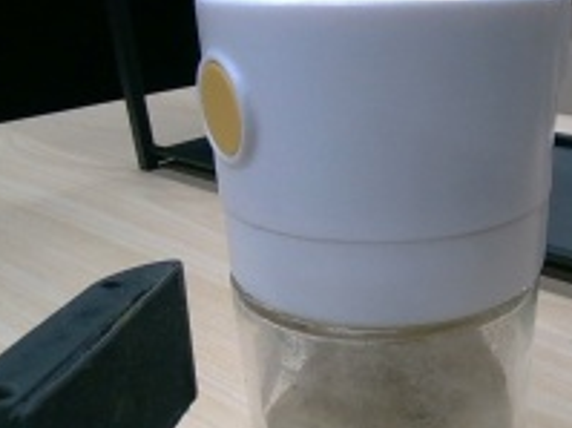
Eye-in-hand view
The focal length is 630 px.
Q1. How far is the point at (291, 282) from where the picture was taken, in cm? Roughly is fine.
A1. 11 cm

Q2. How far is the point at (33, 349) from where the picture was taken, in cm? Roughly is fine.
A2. 7 cm

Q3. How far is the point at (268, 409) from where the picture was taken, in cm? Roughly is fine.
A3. 13 cm

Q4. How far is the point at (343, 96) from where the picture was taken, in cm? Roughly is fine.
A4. 9 cm

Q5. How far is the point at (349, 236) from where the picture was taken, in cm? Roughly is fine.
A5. 10 cm

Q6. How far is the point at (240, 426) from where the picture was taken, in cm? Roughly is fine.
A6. 22 cm

